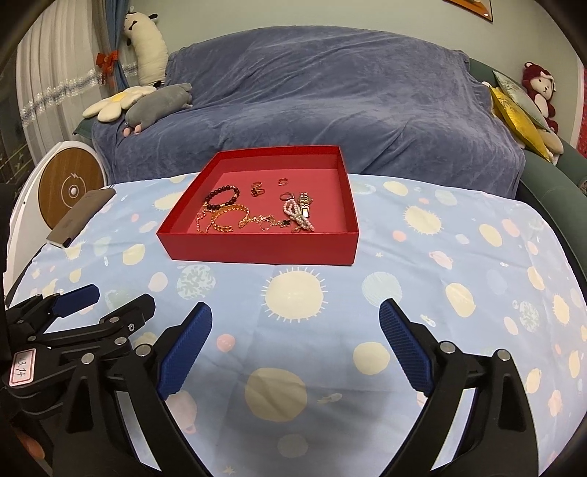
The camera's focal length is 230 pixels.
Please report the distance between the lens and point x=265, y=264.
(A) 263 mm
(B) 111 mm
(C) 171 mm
A
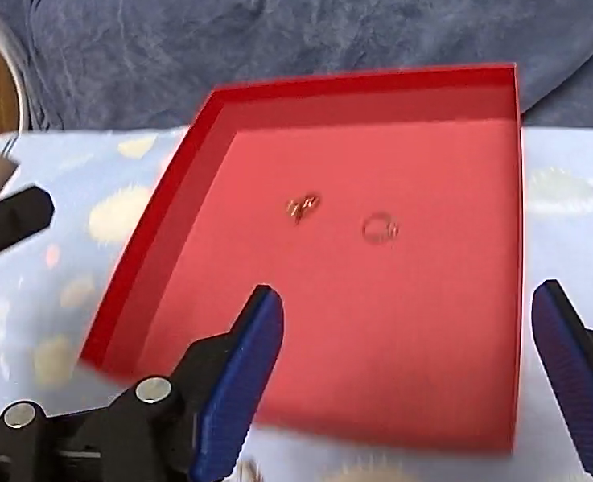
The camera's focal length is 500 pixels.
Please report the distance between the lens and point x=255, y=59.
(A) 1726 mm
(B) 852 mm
B
